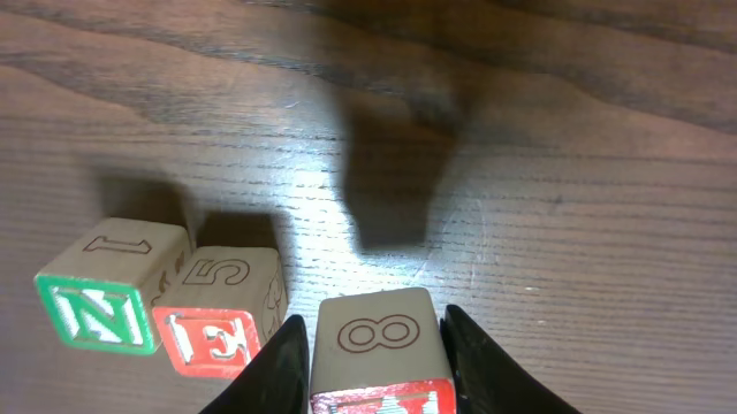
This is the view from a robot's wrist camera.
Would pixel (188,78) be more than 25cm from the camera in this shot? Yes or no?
no
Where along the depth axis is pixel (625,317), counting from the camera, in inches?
5.4in
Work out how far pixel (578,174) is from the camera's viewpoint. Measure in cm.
11.0cm
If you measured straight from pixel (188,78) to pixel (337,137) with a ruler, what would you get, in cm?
4.5cm
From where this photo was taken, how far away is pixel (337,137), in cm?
10.9cm
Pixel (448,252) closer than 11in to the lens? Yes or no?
yes
